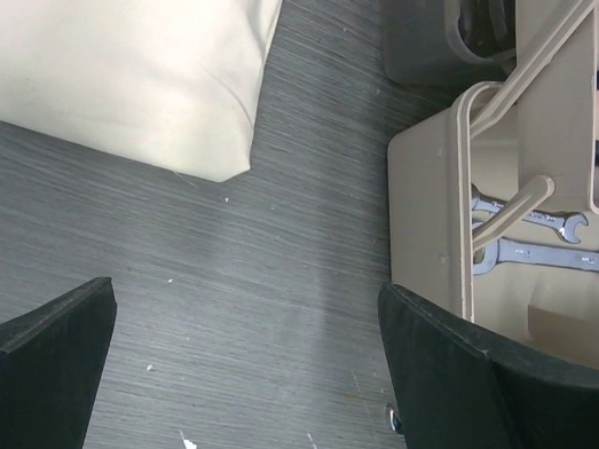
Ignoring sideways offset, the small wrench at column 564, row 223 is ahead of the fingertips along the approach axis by 8 inches.
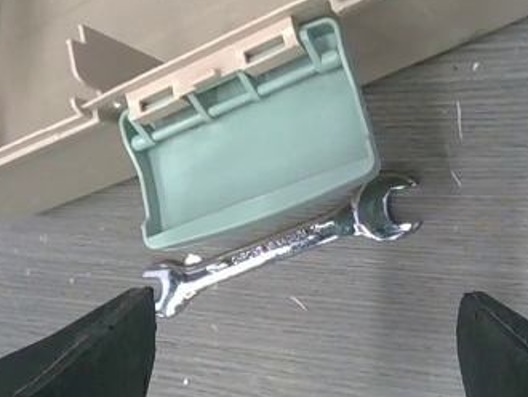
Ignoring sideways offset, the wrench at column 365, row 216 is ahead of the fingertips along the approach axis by 4 inches.
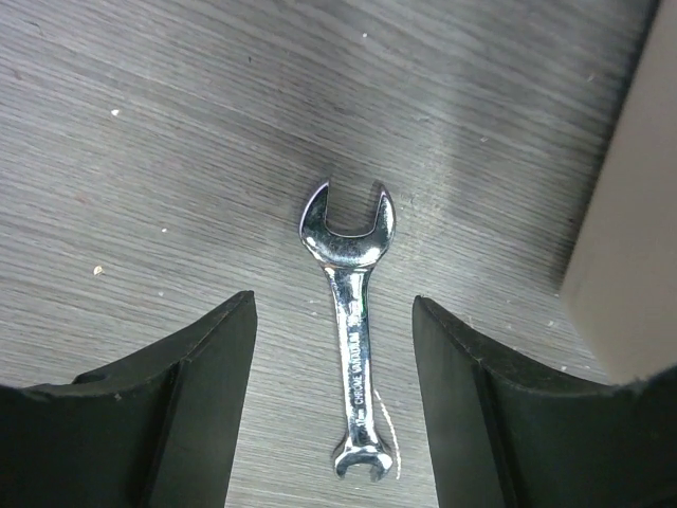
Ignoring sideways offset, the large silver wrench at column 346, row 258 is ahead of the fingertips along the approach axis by 1 inch.
